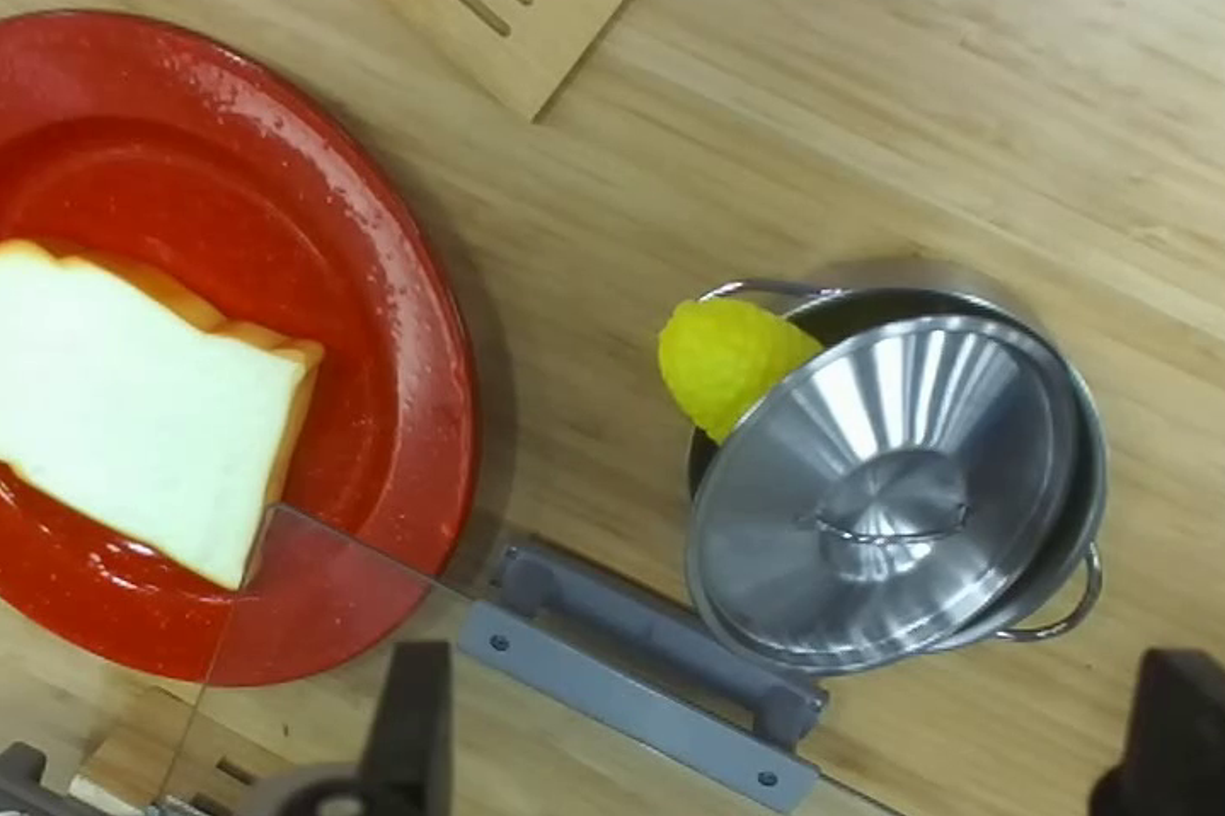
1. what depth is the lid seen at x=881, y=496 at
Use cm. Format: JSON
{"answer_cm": 35.4}
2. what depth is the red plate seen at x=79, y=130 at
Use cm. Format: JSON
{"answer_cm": 44.0}
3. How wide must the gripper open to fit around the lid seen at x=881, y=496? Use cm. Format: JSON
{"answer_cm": 12.4}
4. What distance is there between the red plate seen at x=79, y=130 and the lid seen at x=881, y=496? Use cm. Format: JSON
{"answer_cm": 30.5}
